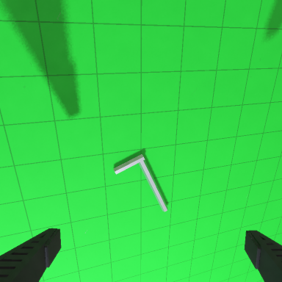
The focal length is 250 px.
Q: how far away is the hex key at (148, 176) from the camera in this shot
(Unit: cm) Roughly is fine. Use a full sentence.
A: In camera coordinates, the hex key at (148, 176) has a depth of 21 centimetres.
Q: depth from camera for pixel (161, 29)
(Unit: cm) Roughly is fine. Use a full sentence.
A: The range from the camera to pixel (161, 29) is 17 centimetres.
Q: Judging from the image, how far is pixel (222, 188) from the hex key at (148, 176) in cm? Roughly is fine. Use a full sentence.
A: The distance from pixel (222, 188) to the hex key at (148, 176) is 9 centimetres.
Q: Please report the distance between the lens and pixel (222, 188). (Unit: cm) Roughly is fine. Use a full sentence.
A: In camera coordinates, pixel (222, 188) has a depth of 25 centimetres.
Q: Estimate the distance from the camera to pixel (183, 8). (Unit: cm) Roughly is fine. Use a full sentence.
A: The image puts pixel (183, 8) at a depth of 17 centimetres.
